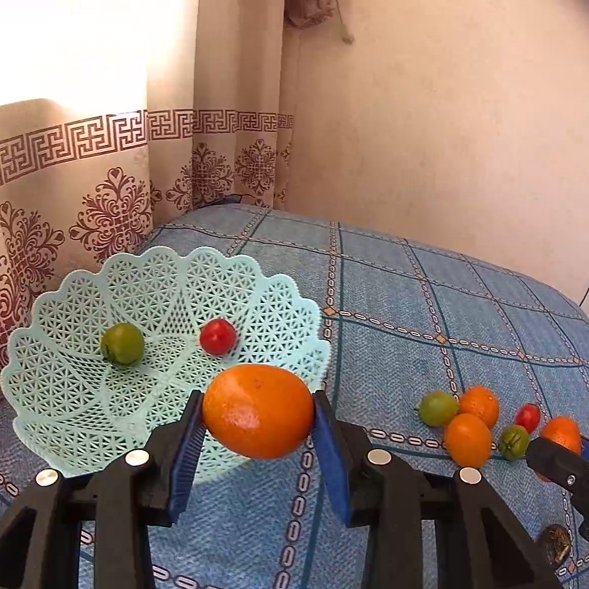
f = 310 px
If the red tomato at <217, 337> were packed so it is in the same image column as the green fruit at <122, 344>, would that mean pushing it left?
=> yes
If you traced a finger across the picture starting from its right side, would it hit the green fruit at <122, 344> after the red tomato at <217, 337>?
=> yes
